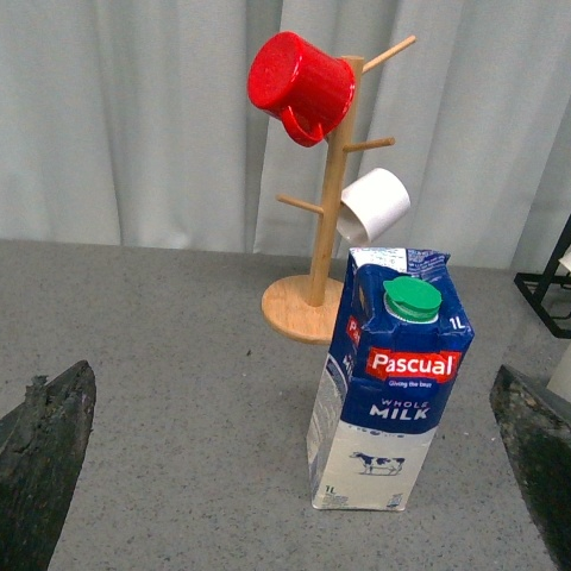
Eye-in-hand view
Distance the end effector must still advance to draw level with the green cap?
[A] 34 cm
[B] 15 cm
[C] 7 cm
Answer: B
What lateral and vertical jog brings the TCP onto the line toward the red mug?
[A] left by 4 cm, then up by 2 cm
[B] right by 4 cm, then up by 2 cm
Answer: B
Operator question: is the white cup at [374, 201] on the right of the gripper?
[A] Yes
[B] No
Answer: A
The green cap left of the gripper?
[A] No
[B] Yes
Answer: A
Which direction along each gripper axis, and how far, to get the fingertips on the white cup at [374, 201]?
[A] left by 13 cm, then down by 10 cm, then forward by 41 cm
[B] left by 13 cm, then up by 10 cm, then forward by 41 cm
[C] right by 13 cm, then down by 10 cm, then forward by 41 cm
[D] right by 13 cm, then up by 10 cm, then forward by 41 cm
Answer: C
